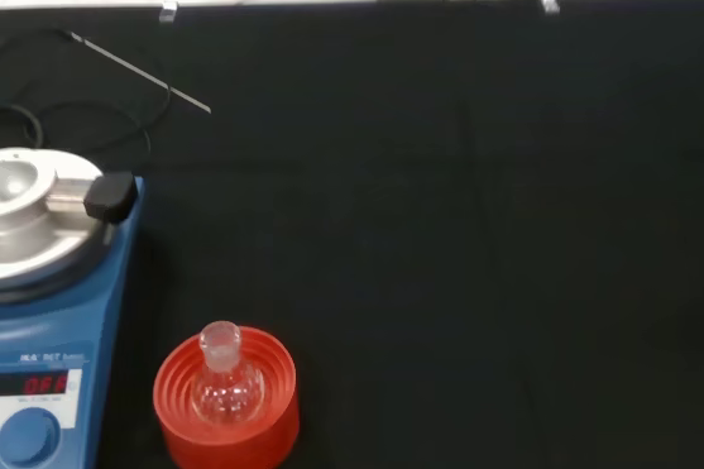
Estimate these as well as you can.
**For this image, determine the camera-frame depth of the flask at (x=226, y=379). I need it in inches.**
19.9

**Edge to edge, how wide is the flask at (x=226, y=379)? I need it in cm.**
4.3

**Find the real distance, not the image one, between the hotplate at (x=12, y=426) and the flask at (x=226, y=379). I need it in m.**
0.137

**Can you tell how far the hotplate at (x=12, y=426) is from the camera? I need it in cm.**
49.4

